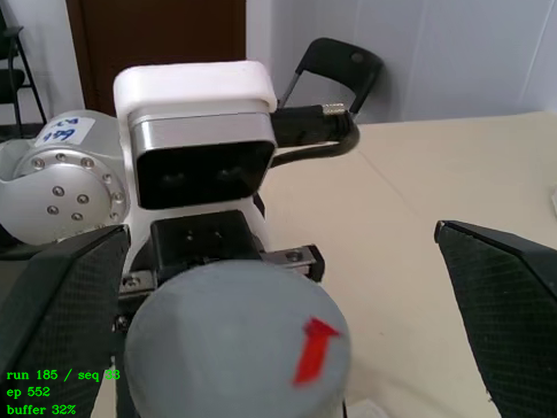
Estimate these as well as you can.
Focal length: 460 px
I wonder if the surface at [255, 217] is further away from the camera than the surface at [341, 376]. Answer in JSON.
{"answer": true}
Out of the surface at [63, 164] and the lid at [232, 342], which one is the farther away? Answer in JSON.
{"answer": "surface at [63, 164]"}
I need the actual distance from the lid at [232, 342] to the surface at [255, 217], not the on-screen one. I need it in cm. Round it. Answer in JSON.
{"answer_cm": 9}
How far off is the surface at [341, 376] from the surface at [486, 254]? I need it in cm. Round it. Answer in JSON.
{"answer_cm": 4}
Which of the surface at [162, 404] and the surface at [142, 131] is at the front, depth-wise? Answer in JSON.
{"answer": "surface at [162, 404]"}
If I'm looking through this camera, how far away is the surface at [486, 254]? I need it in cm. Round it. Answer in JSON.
{"answer_cm": 9}
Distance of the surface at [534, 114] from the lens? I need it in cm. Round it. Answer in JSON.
{"answer_cm": 81}
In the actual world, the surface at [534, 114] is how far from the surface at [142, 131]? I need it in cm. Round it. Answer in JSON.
{"answer_cm": 86}
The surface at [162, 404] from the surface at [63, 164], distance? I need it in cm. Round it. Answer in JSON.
{"answer_cm": 16}
